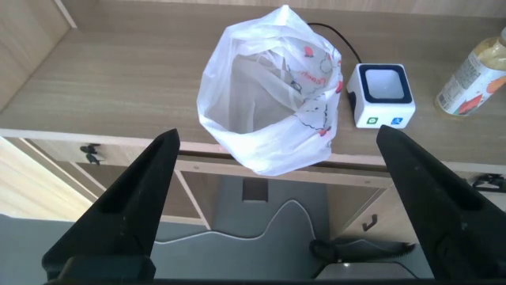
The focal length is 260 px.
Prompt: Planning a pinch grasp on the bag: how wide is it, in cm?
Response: 27.1 cm

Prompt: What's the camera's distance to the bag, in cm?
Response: 53.1 cm

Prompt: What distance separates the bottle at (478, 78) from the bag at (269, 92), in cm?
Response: 35.5 cm

